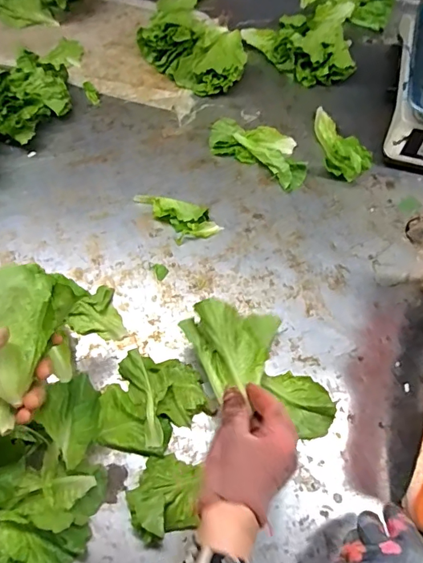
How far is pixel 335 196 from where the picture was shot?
2.173 ft

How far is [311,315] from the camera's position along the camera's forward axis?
1.905 ft

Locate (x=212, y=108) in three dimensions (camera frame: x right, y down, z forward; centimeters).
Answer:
(0.1, -28.2, 72.7)

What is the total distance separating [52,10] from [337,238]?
638 mm

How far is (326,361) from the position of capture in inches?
21.92

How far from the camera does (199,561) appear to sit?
346 millimetres

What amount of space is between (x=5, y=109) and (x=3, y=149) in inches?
2.51

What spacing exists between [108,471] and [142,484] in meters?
0.04

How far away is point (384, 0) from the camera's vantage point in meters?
0.83

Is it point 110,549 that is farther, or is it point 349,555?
point 110,549

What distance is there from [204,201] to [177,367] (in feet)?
0.81

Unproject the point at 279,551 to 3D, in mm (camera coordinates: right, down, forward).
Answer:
(67, 273, 470)

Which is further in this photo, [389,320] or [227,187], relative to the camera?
[227,187]

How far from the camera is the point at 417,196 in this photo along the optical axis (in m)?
0.67

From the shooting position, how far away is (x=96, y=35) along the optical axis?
78.6cm

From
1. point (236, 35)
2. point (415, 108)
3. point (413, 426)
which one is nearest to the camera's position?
point (413, 426)

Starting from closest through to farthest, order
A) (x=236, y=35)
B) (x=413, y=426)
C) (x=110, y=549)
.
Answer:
(x=110, y=549), (x=413, y=426), (x=236, y=35)

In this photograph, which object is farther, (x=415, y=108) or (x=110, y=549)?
(x=415, y=108)

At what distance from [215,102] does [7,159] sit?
0.34 m

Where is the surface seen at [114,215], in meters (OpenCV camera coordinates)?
(-0.139, -0.094, 0.631)

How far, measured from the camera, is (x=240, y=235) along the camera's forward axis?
627mm

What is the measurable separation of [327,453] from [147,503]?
0.20 m

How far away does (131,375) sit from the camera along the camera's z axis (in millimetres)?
508
